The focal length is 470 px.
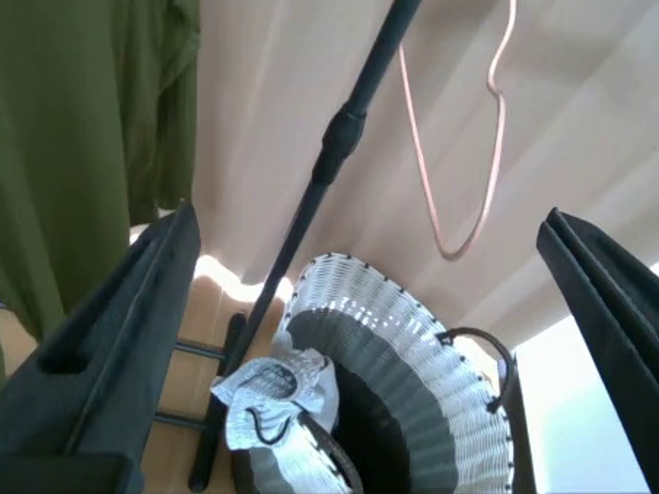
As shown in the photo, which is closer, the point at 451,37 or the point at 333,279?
the point at 451,37

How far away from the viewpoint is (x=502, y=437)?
0.737 m

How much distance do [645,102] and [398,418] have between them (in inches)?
28.11

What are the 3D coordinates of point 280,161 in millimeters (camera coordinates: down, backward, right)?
(-144, -799, -81)

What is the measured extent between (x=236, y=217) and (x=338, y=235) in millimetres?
207

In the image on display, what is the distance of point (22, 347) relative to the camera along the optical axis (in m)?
0.929

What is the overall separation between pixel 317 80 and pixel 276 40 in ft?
0.270

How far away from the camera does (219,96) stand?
69.3 cm

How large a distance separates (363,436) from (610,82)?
802 mm

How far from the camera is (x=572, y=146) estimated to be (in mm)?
766

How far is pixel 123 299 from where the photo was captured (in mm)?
107

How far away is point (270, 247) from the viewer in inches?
39.48

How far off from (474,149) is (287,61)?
336mm

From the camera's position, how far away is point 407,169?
2.677ft

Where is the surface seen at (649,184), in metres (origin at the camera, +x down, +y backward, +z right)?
(-0.108, -0.803, 0.553)

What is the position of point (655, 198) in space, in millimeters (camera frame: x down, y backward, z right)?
(-86, -826, 579)

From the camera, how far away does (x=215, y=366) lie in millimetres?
1045

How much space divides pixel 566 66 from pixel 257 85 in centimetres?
43.2

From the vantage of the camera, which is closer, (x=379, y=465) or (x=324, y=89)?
(x=324, y=89)

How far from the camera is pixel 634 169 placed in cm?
78.6

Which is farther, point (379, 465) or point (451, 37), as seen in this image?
point (379, 465)
